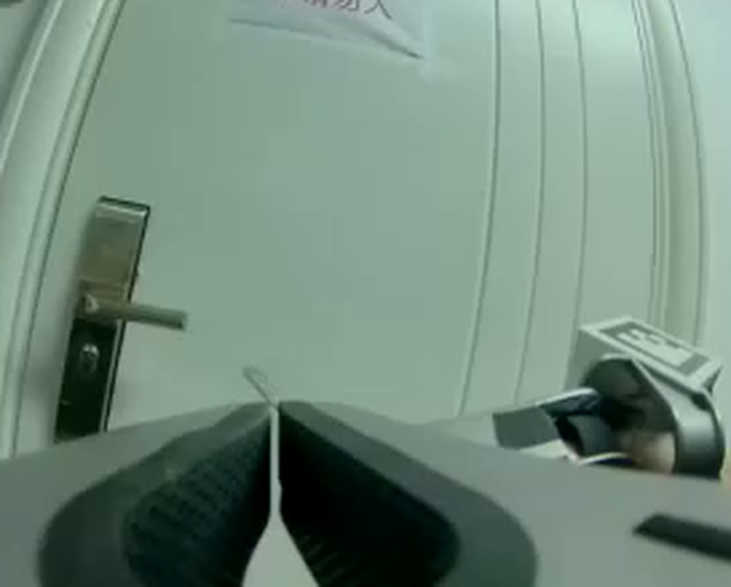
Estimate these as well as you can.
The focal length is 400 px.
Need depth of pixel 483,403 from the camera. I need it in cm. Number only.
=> 54.6
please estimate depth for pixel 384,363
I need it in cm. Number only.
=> 51.4
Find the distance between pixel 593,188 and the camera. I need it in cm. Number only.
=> 57.2
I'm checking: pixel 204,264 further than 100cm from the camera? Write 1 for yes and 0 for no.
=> 0
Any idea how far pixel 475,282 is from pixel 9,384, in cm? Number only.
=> 62.7
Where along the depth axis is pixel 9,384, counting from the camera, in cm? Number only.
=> 40.8
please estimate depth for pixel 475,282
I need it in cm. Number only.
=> 53.6
